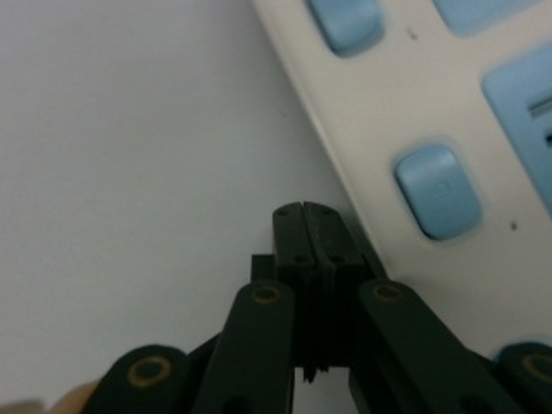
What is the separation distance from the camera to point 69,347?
122 mm

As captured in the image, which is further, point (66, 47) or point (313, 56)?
point (66, 47)

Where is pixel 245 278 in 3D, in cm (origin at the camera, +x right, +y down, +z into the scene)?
(-0.9, 2.1, 11.1)

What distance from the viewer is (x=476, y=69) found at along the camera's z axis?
73 millimetres

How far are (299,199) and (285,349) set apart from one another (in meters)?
0.058

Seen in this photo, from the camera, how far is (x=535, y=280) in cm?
7.0

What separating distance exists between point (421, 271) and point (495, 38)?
0.047 metres

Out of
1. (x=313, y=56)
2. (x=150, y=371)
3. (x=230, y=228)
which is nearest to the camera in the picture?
(x=150, y=371)

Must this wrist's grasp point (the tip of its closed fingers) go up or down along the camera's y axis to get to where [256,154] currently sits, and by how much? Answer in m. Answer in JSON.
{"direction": "up", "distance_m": 0.023}

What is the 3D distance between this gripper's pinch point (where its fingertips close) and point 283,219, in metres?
0.021

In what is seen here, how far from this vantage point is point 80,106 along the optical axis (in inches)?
4.91

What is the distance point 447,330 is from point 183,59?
105 mm

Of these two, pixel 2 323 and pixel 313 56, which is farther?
pixel 2 323

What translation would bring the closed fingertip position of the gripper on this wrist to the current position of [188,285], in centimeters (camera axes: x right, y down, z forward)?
(-3.5, 1.7, 0.1)

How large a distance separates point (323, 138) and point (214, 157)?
4.5cm

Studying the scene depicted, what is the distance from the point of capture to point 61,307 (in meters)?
0.123

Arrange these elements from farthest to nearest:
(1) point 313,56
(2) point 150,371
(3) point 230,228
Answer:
(3) point 230,228, (1) point 313,56, (2) point 150,371

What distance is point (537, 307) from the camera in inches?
2.73

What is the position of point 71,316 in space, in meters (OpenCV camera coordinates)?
(-0.067, 0.036, 0.122)

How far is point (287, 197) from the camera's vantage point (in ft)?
0.362

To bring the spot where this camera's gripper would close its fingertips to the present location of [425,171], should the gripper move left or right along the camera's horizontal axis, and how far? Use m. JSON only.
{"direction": "right", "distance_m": 0.021}

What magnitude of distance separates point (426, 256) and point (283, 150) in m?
0.053

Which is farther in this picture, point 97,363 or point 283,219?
point 97,363

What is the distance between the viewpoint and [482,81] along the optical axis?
73 mm

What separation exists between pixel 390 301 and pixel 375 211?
0.061ft

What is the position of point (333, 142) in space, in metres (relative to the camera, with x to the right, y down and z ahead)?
(0.012, -0.014, 0.079)

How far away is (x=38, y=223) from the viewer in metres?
0.126
